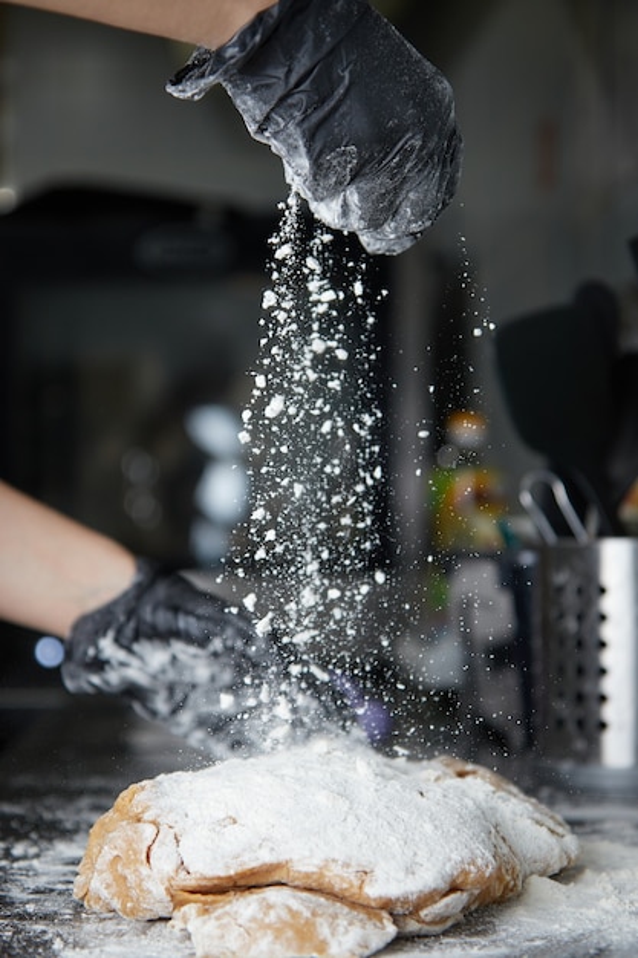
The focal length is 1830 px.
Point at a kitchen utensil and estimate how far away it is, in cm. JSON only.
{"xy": [566, 392], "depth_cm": 128.7}
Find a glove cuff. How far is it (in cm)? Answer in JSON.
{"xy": [104, 626], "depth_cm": 112.3}
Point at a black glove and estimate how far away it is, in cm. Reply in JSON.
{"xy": [202, 667], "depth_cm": 108.5}
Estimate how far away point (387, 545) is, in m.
1.048
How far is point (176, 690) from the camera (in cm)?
110.1
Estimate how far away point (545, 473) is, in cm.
124.7
